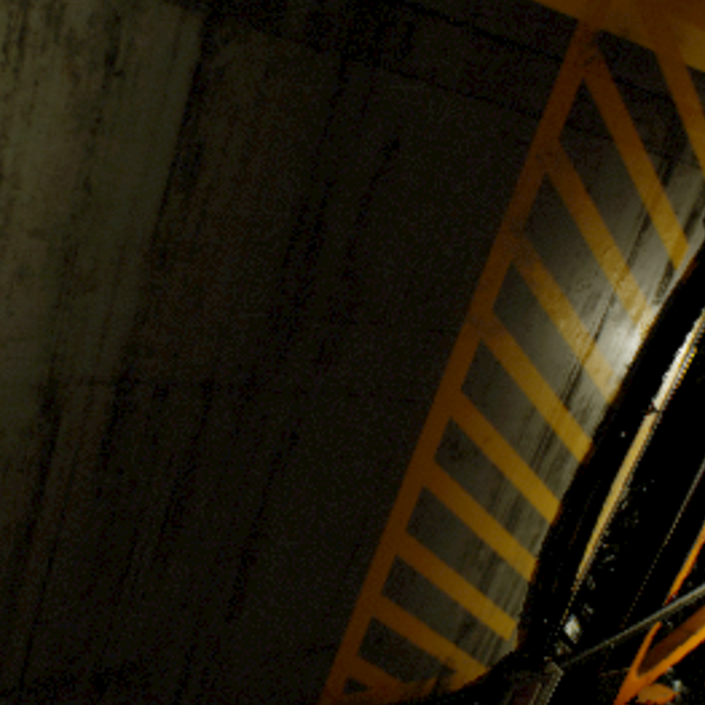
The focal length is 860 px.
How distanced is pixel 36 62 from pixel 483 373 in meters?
3.01

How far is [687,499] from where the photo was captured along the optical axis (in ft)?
22.7

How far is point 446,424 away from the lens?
5039 mm

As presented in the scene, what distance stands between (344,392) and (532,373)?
1.35 metres

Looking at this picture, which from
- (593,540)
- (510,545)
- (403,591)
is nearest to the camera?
(403,591)

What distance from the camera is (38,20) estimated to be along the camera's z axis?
9.57 feet

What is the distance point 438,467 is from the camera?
517 cm

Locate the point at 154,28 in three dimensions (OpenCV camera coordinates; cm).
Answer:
(-75, -122, 315)

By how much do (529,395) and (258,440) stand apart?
185cm

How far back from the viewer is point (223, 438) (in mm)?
4192

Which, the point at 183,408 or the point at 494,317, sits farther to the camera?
the point at 494,317

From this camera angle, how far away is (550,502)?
19.6 ft

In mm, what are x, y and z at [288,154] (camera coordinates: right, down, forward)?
(-292, -865, 3696)

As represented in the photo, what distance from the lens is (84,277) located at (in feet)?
11.2

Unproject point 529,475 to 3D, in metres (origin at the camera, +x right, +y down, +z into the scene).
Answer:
(1.12, 0.79, 5.70)

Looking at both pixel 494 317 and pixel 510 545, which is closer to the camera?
pixel 494 317

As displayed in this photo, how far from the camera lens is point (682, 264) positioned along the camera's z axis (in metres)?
5.56

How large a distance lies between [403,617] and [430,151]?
122 inches

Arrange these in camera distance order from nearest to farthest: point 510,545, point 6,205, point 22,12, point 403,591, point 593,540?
point 22,12 → point 6,205 → point 403,591 → point 510,545 → point 593,540

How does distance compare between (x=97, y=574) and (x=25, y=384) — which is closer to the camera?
(x=25, y=384)

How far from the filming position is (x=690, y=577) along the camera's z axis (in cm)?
1007

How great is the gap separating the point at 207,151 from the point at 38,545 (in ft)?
6.45

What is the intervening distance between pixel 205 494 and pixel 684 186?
10.9ft
